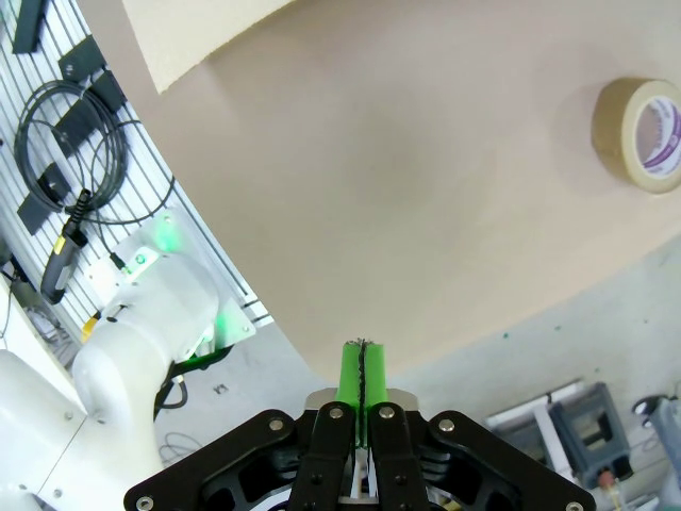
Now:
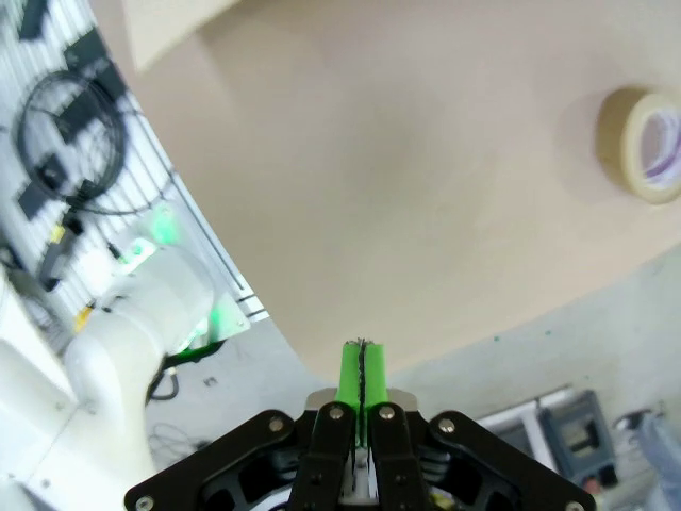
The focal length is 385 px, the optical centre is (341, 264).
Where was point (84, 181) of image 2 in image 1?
[85, 192]
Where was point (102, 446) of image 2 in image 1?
[111, 455]
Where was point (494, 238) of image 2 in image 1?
[496, 234]
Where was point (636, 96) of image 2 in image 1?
[634, 85]
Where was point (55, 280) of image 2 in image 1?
[60, 292]
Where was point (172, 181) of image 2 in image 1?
[173, 189]
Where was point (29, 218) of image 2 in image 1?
[31, 230]
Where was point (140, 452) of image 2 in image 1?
[152, 461]
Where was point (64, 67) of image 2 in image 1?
[59, 77]
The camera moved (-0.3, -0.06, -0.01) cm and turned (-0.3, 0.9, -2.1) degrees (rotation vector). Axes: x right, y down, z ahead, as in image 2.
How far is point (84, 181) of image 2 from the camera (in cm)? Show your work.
Same point in image 1: (85, 192)
Lens distortion: too large to triangulate
Depth ~ 50.2 cm
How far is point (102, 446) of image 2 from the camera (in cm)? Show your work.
Same point in image 1: (111, 455)
Lens distortion: too large to triangulate
Depth ~ 28.5 cm
